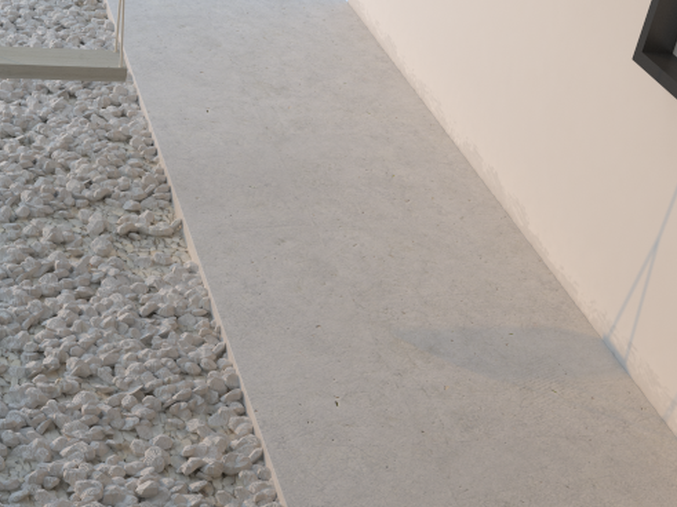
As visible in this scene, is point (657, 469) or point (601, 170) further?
point (601, 170)

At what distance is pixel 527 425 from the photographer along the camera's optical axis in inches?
121

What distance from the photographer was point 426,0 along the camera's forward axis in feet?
15.6

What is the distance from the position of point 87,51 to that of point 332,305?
3.47 feet

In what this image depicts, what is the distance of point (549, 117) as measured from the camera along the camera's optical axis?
3826 millimetres

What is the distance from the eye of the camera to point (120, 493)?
8.59 feet

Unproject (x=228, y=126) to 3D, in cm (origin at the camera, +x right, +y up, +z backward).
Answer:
(-38, 44, -431)

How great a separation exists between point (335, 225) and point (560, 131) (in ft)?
2.36

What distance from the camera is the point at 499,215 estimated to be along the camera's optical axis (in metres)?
4.06

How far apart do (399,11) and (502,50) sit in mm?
966

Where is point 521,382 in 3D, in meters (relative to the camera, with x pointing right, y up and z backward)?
(0.48, -0.34, -3.24)

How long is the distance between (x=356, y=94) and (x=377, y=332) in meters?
1.61

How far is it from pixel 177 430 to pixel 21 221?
3.46 feet

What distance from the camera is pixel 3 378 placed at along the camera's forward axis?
2.97 meters

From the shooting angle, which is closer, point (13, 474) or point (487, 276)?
point (13, 474)

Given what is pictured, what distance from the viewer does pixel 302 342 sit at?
323 centimetres

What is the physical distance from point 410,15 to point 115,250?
6.05 ft

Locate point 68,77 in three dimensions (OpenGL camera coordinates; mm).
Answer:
(-780, 502, -3581)

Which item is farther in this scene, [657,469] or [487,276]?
[487,276]

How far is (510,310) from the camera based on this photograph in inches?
140

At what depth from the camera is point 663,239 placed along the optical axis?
323 centimetres

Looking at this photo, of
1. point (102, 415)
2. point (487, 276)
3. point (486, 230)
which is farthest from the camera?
point (486, 230)

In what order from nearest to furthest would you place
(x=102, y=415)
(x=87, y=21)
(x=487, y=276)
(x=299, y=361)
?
(x=102, y=415) < (x=299, y=361) < (x=487, y=276) < (x=87, y=21)
